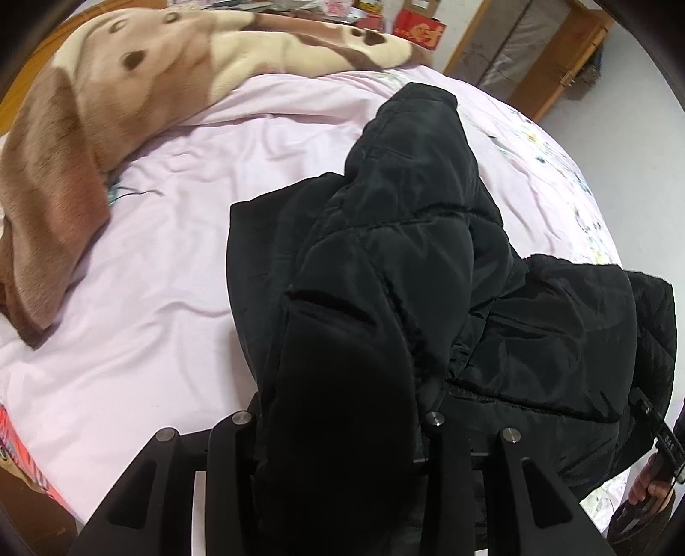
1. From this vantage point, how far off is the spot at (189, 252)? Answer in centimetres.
approx. 31.9 cm
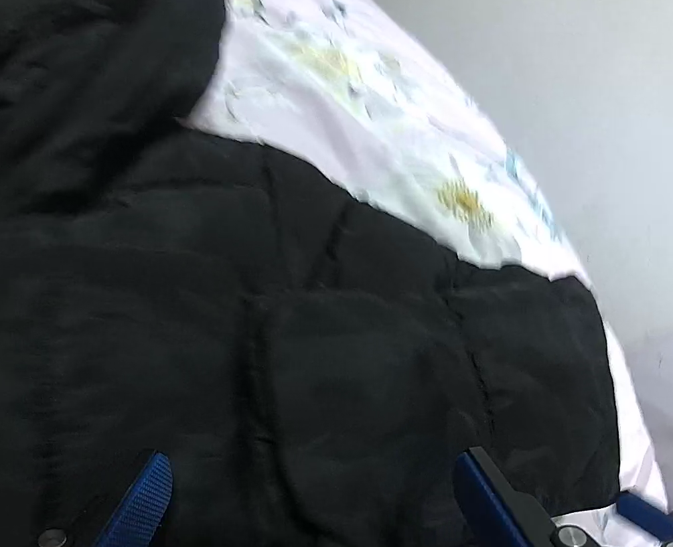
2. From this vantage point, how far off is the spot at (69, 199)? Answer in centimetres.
approx. 16.6 cm
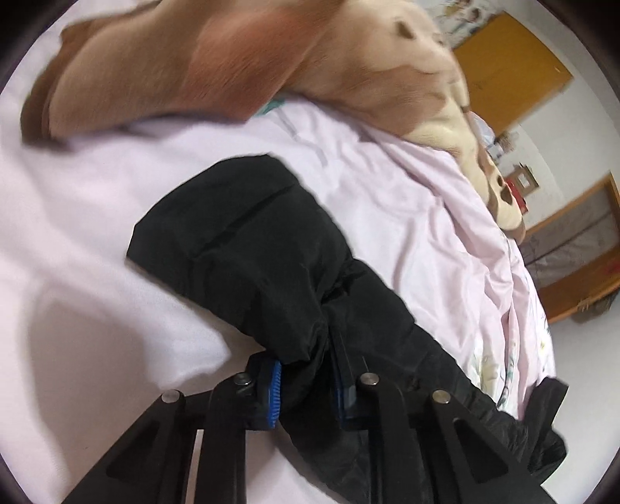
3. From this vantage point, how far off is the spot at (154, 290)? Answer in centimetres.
approx. 9.9 cm
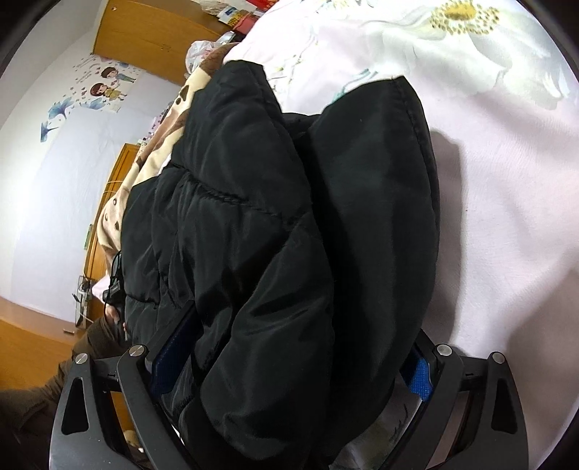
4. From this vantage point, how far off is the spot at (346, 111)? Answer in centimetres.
approx. 7.6 cm
